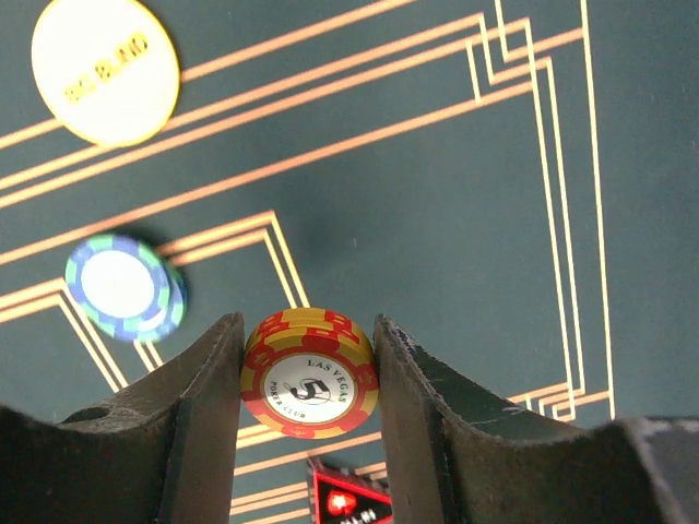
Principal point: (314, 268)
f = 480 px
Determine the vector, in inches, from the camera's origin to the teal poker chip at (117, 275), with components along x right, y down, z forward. (-3.0, 0.1, 7.1)
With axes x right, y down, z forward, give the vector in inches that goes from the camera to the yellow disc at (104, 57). (-2.7, -2.7, 6.1)
